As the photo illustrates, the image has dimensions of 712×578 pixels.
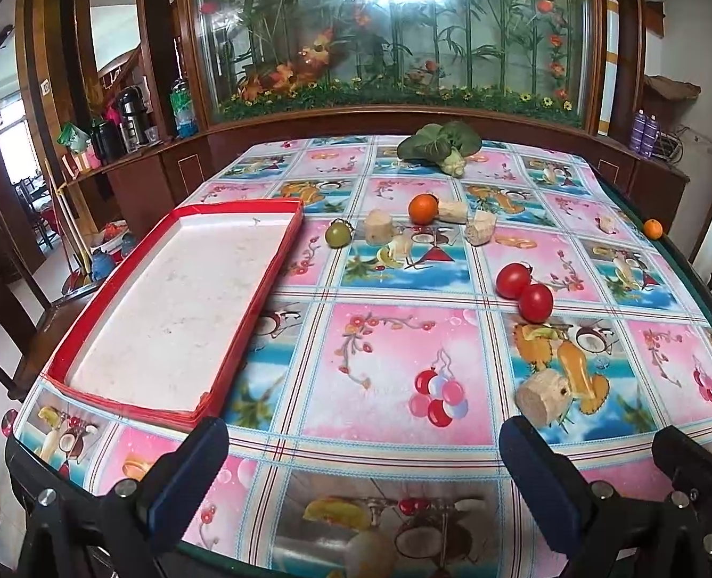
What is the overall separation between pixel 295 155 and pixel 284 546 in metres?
0.64

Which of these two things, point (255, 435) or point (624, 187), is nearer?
point (255, 435)

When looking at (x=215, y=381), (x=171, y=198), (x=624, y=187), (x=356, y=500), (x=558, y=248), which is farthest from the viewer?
(x=171, y=198)

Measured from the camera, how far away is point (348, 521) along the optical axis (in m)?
0.14

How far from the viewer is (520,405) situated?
0.18 m

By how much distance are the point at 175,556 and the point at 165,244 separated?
1.230 feet

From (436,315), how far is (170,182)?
151.8 cm

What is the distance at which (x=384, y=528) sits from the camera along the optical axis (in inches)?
5.37

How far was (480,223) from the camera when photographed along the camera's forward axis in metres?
0.33

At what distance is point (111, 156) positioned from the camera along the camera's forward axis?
1234 mm

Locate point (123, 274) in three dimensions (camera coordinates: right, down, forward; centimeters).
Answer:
(-26.9, -2.4, 31.1)

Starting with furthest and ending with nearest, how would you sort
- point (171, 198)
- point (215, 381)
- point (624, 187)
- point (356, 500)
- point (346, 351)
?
point (171, 198) → point (624, 187) → point (346, 351) → point (215, 381) → point (356, 500)

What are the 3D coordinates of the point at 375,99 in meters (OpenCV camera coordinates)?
(0.076, -0.804, 1.218)

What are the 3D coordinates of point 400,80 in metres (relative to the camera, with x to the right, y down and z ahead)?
(0.180, -0.889, 1.171)

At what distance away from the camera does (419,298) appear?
27.8 cm

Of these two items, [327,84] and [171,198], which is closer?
[327,84]

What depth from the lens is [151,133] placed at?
51.62 inches

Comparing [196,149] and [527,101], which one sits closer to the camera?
[527,101]

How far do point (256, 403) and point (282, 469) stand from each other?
5.3 cm

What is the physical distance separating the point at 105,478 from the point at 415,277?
0.31m

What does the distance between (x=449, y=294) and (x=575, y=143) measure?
1.37 meters

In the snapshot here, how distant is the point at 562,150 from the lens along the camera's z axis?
114.1 centimetres

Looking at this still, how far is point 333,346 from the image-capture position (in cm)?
24.2
